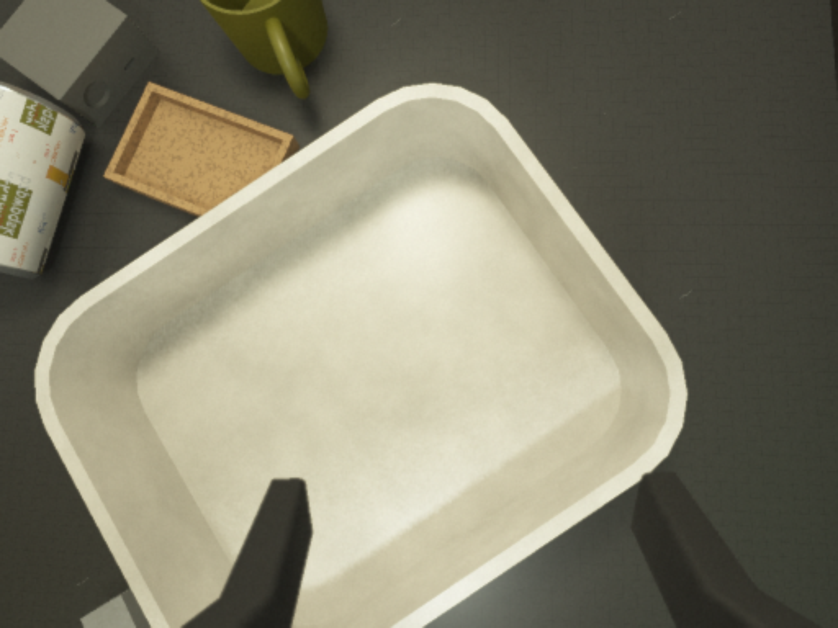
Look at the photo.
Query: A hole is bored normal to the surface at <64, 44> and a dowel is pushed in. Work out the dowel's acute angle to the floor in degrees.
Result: 90
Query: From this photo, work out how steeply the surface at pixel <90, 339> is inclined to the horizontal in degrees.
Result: 90
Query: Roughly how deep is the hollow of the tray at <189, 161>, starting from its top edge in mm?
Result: 11
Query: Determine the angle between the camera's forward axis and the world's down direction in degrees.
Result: 8
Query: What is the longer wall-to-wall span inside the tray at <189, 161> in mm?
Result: 101
